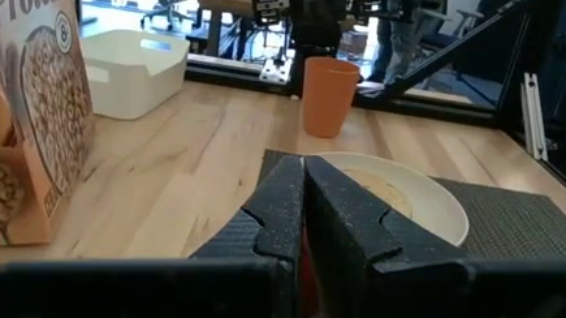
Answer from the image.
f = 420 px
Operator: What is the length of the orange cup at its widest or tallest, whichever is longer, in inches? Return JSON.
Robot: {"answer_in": 5}
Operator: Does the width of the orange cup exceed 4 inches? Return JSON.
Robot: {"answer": false}
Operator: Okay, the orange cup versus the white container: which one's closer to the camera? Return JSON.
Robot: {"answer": "orange cup"}
